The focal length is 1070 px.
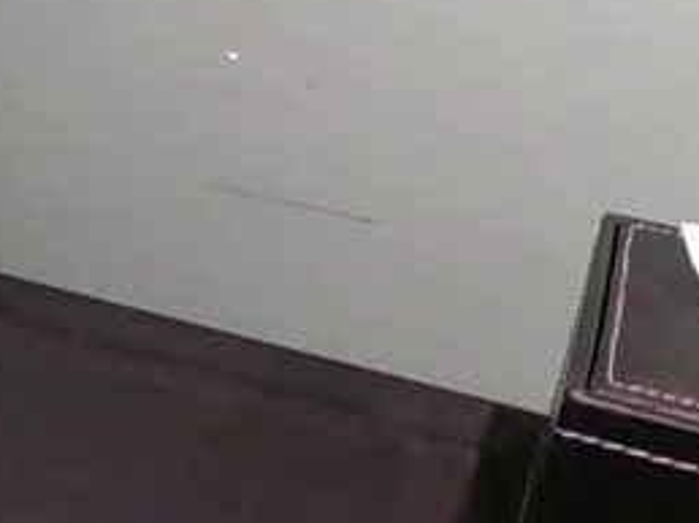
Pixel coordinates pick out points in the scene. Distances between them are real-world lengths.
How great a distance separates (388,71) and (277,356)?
0.891 ft

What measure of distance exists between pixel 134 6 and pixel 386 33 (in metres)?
0.17

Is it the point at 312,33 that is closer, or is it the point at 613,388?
the point at 613,388

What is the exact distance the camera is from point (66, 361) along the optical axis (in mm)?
405

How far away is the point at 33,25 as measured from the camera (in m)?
0.71

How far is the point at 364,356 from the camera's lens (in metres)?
0.73

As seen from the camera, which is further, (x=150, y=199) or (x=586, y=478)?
(x=150, y=199)

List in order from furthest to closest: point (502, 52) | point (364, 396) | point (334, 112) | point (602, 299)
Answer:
point (334, 112), point (502, 52), point (364, 396), point (602, 299)

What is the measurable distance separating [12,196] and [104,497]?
47.2 cm

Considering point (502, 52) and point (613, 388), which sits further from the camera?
point (502, 52)

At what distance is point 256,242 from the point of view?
0.72m

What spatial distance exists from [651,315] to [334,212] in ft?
1.36

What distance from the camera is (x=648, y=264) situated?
0.33m

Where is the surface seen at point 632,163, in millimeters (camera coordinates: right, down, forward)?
(159, -55, 633)

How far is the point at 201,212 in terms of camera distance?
0.72 meters

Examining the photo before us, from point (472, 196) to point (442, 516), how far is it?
1.105 feet

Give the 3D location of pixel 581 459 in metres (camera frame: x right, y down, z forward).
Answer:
(0.054, 0.047, 0.256)

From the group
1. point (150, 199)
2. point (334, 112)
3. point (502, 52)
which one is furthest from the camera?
point (150, 199)

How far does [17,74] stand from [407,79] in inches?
10.75

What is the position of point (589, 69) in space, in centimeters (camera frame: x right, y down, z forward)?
(13.2, -10.6, 62.0)

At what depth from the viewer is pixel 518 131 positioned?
64.4 centimetres

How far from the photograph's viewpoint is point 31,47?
0.71m

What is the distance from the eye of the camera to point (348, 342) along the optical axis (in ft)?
2.40
